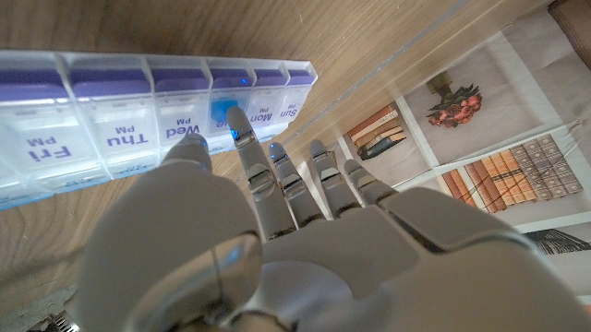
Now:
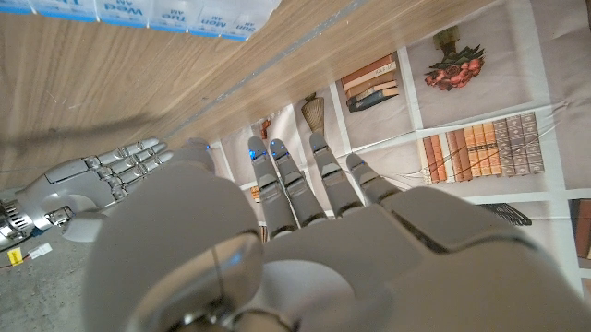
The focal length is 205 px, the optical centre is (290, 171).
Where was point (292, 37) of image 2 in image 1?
[303, 120]
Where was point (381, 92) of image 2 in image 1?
[389, 138]
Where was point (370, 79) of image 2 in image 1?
[375, 128]
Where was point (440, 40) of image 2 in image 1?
[433, 85]
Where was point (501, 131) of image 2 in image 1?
[522, 156]
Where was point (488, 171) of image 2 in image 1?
[521, 198]
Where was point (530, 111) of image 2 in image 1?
[545, 133]
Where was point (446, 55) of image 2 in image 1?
[443, 97]
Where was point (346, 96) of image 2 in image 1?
[356, 146]
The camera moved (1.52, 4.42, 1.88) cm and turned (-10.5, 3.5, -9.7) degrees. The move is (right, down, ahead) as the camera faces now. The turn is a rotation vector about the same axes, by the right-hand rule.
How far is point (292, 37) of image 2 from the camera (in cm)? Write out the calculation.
In image 1: (303, 120)
Lens distortion: small, but non-square pixels can throw off triangulation
Depth ≈ 28.7 cm
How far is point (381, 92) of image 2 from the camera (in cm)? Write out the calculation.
In image 1: (389, 138)
Lens distortion: small, but non-square pixels can throw off triangulation
Depth ≈ 49.7 cm
